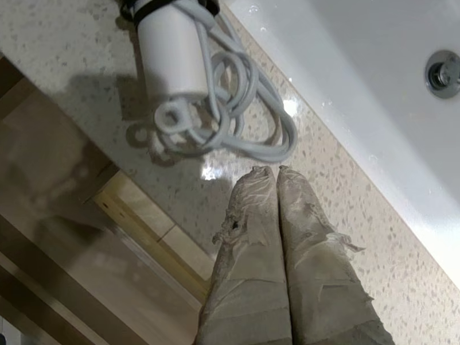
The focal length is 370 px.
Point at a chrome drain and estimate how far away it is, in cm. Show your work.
Position in the image: (443, 73)
Opposite edges: (445, 50), (445, 99)
Span in the image = 99 − 50 = 49 px
Physical span ≈ 6.2 cm
Distance from the camera = focal length × physical span / span in the image = 370 × 6.2 / 49 = 46.8 cm
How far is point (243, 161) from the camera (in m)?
0.271
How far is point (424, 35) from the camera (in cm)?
46.6
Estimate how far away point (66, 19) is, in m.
0.247
